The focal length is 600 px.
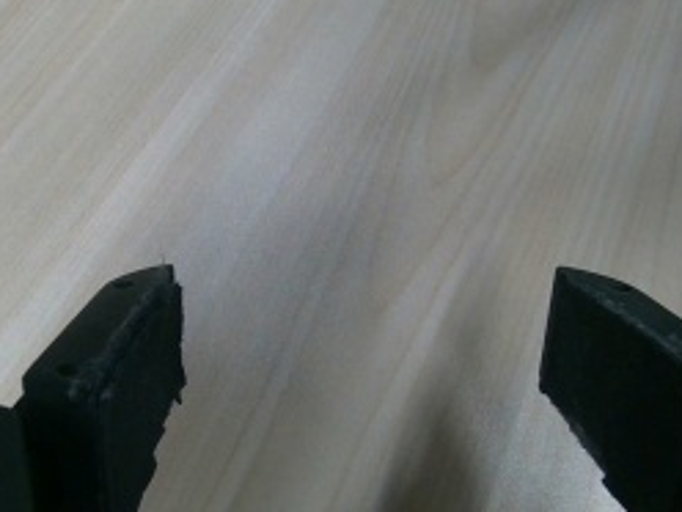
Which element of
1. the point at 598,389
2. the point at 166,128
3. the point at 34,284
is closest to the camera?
the point at 598,389

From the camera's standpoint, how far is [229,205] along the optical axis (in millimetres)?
160

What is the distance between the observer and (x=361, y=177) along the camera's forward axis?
0.539ft

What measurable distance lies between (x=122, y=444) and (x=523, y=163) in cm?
13.0

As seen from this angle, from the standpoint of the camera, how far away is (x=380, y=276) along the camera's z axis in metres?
0.15

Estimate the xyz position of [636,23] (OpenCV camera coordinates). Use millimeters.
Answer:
(91, -71, 189)

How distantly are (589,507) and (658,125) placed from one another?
0.11 metres

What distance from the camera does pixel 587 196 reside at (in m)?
0.16

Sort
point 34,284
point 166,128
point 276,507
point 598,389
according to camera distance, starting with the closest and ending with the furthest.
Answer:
point 598,389 → point 276,507 → point 34,284 → point 166,128

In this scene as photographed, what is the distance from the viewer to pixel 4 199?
0.16 m

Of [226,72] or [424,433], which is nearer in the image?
[424,433]

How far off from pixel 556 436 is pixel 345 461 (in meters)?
0.05

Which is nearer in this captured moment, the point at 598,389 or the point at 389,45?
the point at 598,389

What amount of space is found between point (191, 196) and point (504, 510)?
109 millimetres

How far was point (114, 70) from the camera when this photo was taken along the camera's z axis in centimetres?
18.2

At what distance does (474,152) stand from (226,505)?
111 millimetres

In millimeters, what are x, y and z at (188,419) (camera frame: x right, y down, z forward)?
(-35, 38, 134)

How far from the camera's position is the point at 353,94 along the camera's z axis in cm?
17.7

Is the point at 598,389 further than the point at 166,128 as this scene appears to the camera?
No

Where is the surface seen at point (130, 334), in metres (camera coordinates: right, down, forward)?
(-0.028, 0.011, 0.078)

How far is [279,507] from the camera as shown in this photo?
12.6 centimetres

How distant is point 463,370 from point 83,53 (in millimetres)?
149

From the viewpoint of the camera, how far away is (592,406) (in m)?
0.09
